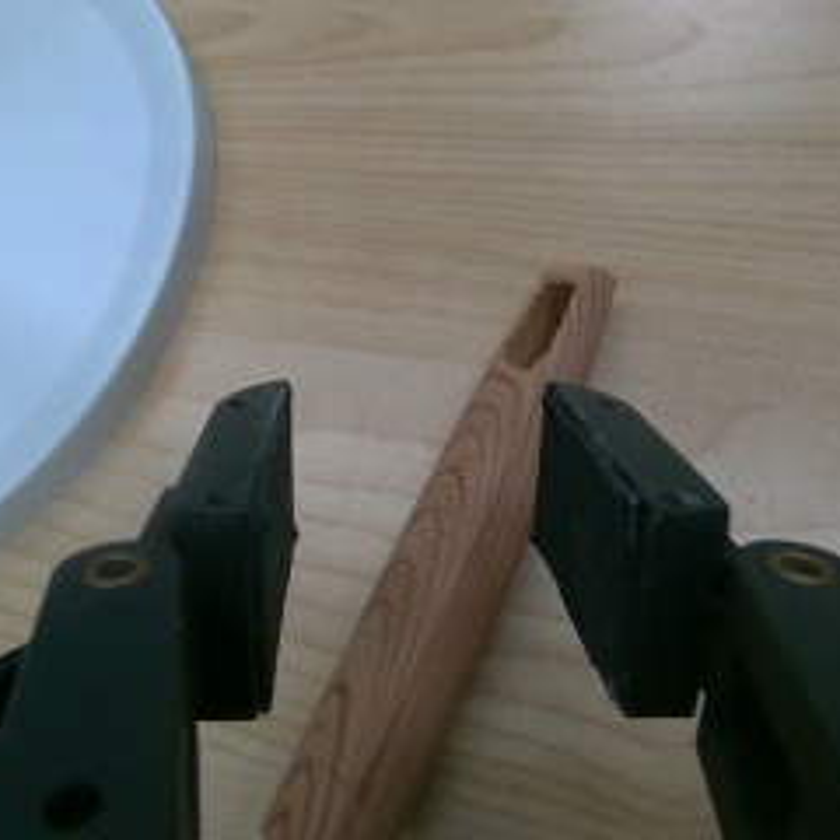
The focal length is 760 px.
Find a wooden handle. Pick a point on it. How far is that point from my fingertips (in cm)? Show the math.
Where the fingertips would meet: at (432, 464), depth ~ 11.2 cm
Wooden handle: at (372, 740), depth ~ 11.8 cm
Ahead = object depth - fingertip depth = 11.8 - 11.2 = 0.6 cm
Right of the fingertips ~ -0.9 cm
Down from the fingertips ~ 4.3 cm
Straight-line distance = sqrt(ahead**2 + right**2 + down**2) = sqrt(0.6**2 + (-0.9)**2 + 4.3**2) = 4.4 cm
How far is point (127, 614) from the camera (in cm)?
6.4
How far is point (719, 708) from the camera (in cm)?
7.2
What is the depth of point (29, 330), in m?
0.173
